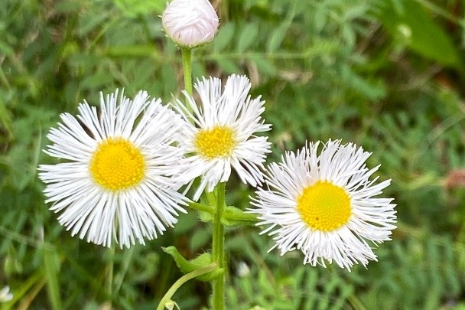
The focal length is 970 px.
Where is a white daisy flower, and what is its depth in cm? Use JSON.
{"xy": [115, 170], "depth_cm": 14.7}
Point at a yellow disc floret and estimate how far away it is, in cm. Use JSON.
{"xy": [324, 206], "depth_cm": 14.9}
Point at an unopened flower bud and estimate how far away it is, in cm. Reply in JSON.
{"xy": [190, 21], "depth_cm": 14.0}
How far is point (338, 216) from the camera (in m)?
0.150
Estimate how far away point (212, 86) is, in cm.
14.2
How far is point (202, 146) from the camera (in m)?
0.140
